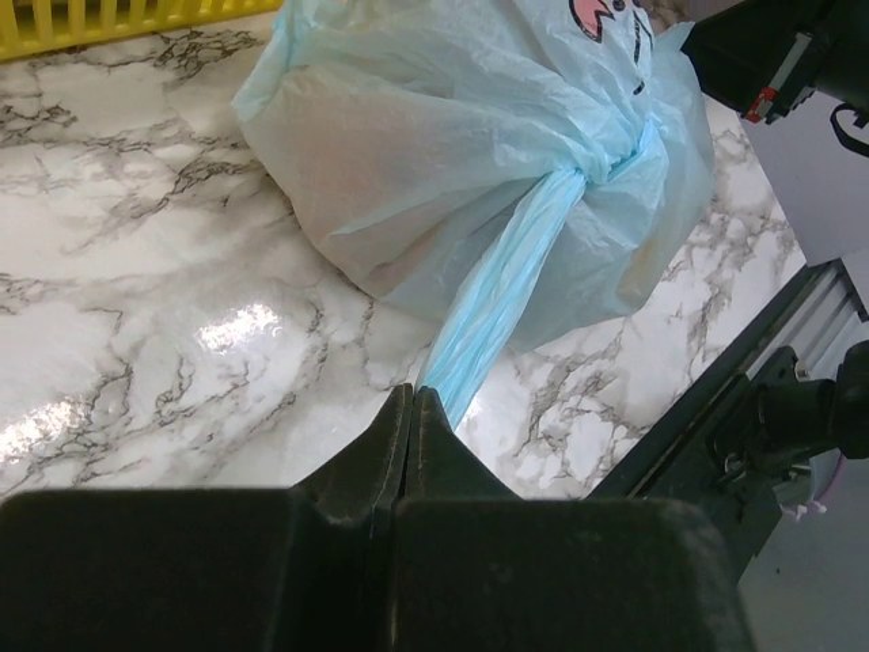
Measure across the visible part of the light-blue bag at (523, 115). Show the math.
True size ≈ 19.1 cm
Edges: (318, 247), (651, 34)
Size in the image = √((651 − 318)² + (247 − 34)²) = 395 px
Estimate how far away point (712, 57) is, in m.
0.331
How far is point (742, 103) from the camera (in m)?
0.323
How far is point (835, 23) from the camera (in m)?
0.273
